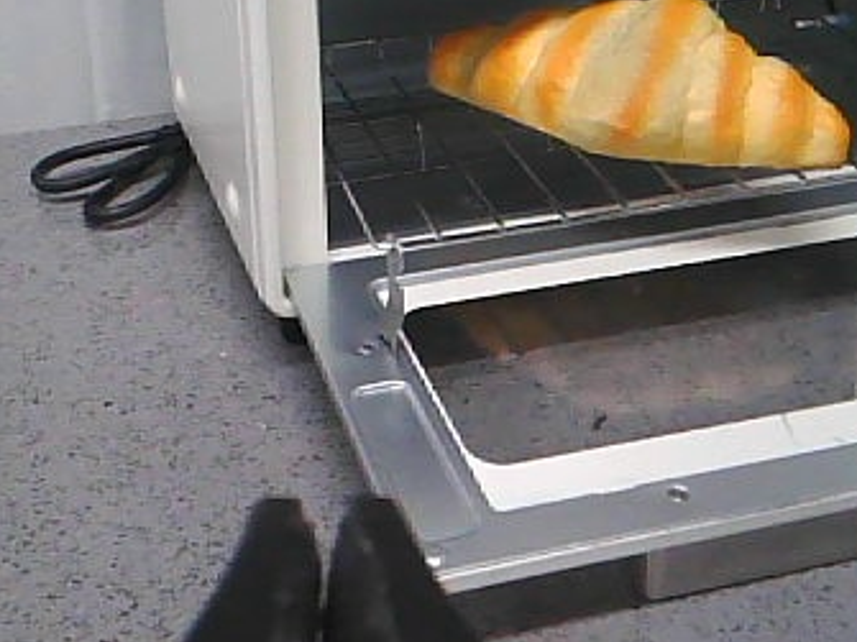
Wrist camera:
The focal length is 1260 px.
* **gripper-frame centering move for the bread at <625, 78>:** right by 110 mm, down by 32 mm
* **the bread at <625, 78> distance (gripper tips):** 351 mm
